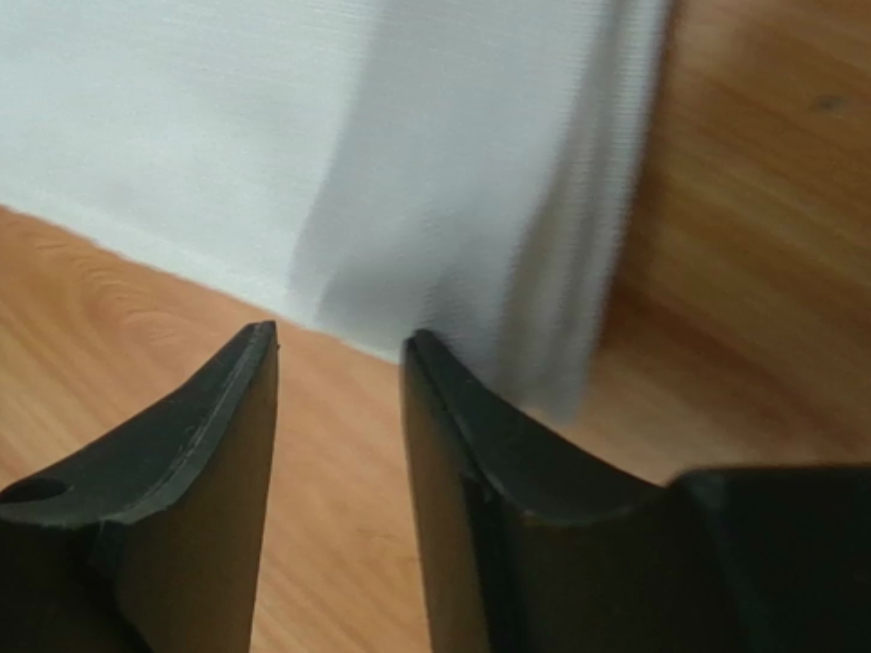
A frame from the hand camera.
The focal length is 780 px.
The left-right offset of the cloth located at column 262, row 44 with respect to the end effector is 15 mm to the left.
The cloth located at column 262, row 44 lies at roughly 148 mm from the camera.
